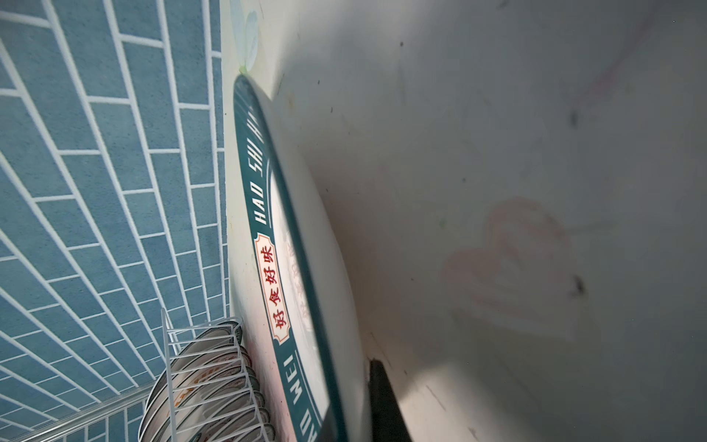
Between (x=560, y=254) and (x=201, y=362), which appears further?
(x=201, y=362)

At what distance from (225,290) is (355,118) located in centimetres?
67.0

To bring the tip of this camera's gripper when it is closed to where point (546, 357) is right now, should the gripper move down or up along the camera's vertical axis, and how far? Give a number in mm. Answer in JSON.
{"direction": "up", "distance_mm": 20}

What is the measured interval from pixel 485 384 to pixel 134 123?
1.415ft

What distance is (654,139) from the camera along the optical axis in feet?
0.14

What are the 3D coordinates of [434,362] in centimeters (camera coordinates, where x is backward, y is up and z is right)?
(-9.5, -4.7, 2.9)

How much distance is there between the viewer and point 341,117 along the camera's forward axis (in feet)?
0.38

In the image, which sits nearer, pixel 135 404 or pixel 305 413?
pixel 305 413

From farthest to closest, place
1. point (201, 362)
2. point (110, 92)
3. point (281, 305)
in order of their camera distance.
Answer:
point (201, 362)
point (110, 92)
point (281, 305)

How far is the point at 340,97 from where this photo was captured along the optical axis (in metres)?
0.12

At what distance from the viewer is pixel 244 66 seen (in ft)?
0.71

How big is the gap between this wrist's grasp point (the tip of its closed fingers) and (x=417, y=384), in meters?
0.03

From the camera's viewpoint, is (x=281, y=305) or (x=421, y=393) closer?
(x=421, y=393)

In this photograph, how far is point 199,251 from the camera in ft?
1.67

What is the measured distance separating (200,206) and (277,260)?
346mm

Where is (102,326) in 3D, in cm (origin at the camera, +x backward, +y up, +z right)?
(-51.3, -18.3, -53.2)

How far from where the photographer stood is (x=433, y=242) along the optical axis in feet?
0.28

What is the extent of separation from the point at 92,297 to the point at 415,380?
61.9 centimetres

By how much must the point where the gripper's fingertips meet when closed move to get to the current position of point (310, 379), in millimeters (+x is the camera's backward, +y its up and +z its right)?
(-53, -32, -28)

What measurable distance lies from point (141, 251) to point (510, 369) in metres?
0.57

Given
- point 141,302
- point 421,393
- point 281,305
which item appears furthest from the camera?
point 141,302

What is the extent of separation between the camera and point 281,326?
0.634 feet

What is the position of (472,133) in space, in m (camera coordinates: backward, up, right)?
(-0.069, 0.026, 0.031)

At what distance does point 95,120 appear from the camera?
290 mm

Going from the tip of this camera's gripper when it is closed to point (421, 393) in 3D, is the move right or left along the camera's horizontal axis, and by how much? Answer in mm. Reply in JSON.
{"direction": "right", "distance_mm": 27}

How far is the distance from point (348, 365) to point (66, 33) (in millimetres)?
386

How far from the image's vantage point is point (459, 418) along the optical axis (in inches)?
3.52
